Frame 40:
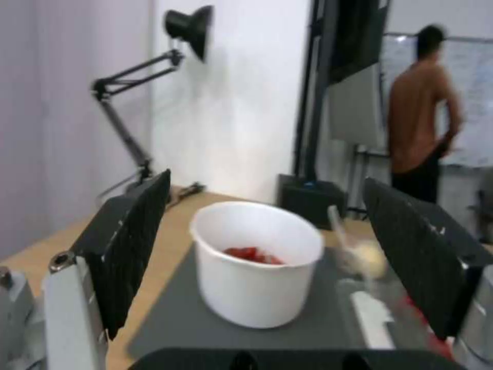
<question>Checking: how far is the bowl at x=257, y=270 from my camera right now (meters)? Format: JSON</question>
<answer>{"result_m": 0.350}</answer>
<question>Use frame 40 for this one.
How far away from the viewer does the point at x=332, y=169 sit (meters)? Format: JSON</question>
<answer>{"result_m": 3.132}</answer>
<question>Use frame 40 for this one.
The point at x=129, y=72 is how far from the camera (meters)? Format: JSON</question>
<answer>{"result_m": 0.742}</answer>
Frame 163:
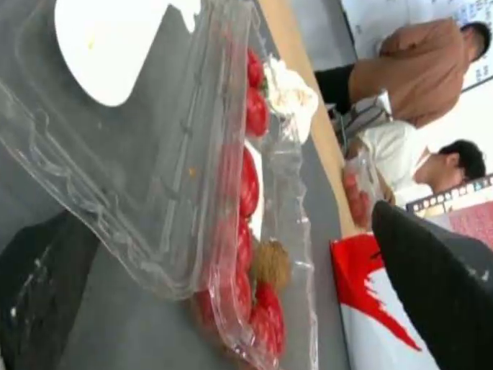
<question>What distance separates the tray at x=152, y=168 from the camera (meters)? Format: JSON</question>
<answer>{"result_m": 0.155}</answer>
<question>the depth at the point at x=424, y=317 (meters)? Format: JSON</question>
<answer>{"result_m": 0.105}</answer>
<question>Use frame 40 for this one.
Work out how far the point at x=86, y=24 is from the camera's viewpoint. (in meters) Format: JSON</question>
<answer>{"result_m": 0.881}</answer>
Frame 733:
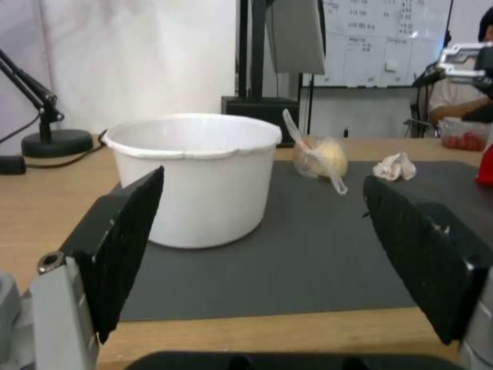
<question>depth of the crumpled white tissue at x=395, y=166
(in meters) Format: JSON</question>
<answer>{"result_m": 0.518}</answer>
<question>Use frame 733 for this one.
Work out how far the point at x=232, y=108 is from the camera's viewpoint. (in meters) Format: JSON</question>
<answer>{"result_m": 0.658}</answer>
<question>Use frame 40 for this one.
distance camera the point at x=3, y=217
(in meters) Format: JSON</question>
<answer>{"result_m": 0.811}</answer>
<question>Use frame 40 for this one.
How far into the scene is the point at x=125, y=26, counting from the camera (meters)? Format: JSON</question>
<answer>{"result_m": 0.868}</answer>
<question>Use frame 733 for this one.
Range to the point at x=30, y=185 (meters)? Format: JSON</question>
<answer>{"result_m": 0.439}</answer>
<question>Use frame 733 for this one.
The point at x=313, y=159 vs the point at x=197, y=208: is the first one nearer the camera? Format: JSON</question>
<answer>{"result": false}</answer>
